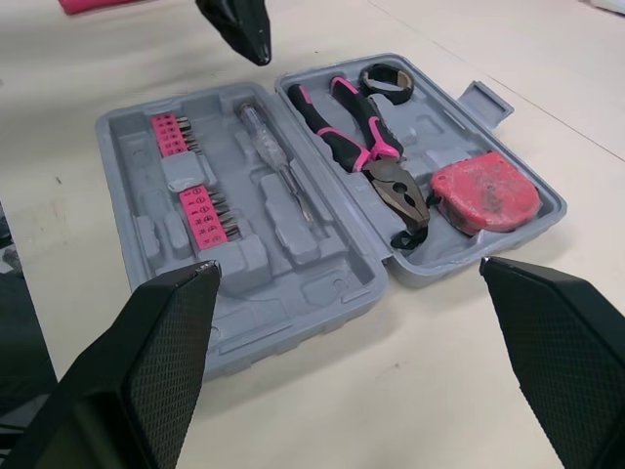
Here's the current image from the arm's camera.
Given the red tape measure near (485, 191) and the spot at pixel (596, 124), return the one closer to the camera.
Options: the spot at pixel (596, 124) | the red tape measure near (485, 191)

the red tape measure near (485, 191)

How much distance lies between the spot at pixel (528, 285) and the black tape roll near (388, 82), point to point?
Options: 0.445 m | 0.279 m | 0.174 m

0.279 m

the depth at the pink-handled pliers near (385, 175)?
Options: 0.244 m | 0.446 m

0.244 m

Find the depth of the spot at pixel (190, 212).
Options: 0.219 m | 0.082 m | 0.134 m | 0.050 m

0.219 m

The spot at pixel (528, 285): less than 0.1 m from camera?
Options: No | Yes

Yes

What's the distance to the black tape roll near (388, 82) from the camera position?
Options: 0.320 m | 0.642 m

0.320 m

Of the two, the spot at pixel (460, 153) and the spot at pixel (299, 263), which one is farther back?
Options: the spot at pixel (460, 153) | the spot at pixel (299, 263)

the spot at pixel (460, 153)

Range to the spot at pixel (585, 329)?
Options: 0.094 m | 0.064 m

0.064 m

